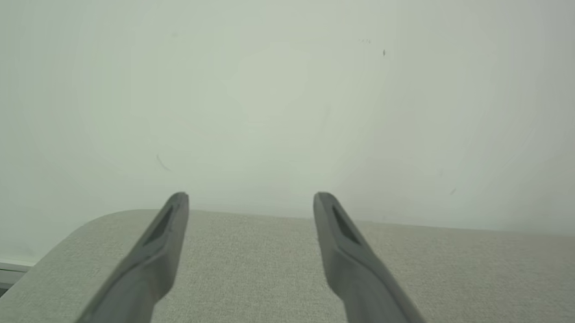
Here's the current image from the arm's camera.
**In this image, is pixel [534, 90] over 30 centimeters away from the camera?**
yes

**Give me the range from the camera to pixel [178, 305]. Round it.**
28 centimeters

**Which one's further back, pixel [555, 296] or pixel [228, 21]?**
pixel [228, 21]

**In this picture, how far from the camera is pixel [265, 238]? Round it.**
40 centimeters

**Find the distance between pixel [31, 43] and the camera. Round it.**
50 centimeters

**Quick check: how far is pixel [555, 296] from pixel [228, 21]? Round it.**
55 centimeters

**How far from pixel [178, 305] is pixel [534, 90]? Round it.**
64 centimeters

